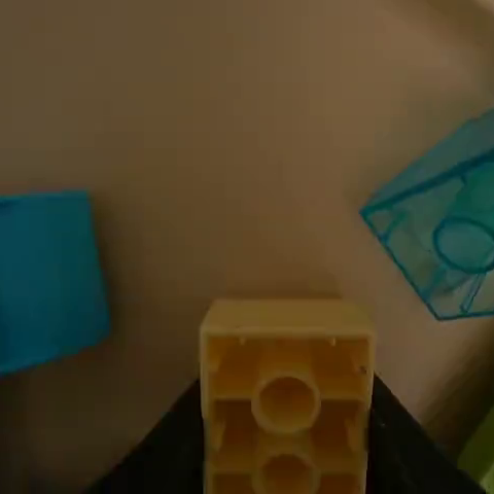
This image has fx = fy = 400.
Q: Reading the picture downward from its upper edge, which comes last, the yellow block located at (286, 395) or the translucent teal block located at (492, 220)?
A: the yellow block
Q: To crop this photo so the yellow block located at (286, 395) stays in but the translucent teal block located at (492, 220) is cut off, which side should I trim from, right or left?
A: right
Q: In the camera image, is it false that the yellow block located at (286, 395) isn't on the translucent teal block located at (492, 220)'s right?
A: no
